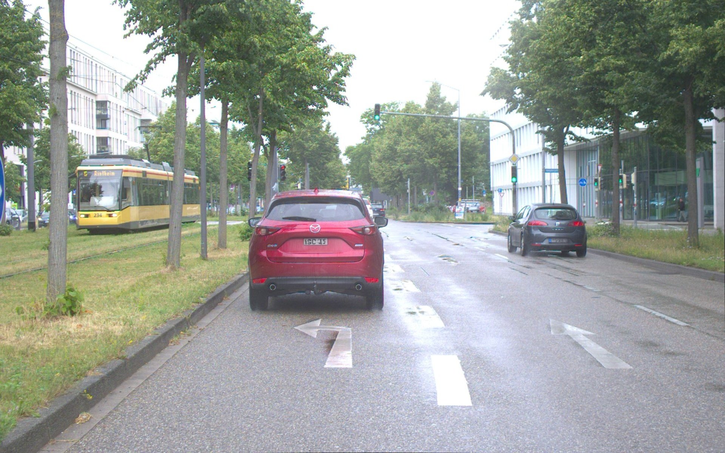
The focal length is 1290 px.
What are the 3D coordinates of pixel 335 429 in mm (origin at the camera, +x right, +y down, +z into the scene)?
(-164, 1388, 8722)

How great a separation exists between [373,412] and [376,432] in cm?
85

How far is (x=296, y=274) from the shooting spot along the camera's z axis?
16.5m

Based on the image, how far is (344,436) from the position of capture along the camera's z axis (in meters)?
8.50

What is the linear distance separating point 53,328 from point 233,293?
5768 millimetres

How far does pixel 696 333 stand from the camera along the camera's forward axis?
1496 centimetres

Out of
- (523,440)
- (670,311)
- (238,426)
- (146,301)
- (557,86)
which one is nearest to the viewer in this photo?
(523,440)

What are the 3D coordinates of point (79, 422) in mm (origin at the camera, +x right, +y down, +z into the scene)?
(-1863, 1322, 8587)

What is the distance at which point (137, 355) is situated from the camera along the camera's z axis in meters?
11.1

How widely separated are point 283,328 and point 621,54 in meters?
28.3

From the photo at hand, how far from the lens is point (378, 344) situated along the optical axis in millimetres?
13900

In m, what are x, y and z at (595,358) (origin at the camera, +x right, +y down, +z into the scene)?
(2.30, 1.33, 12.67)

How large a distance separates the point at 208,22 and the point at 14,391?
15.2 meters

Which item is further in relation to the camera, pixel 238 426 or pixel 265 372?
pixel 265 372

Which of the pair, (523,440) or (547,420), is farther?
(547,420)

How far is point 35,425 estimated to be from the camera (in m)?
7.97

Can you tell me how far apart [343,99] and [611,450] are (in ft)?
152

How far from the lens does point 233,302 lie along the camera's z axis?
19348mm

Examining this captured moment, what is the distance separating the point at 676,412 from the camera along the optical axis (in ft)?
31.1

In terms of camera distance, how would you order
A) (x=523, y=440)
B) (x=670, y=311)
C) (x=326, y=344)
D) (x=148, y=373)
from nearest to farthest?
(x=523, y=440), (x=148, y=373), (x=326, y=344), (x=670, y=311)

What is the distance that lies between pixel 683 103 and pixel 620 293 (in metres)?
14.5

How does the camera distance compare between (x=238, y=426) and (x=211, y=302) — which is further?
(x=211, y=302)

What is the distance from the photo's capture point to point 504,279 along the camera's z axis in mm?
24450
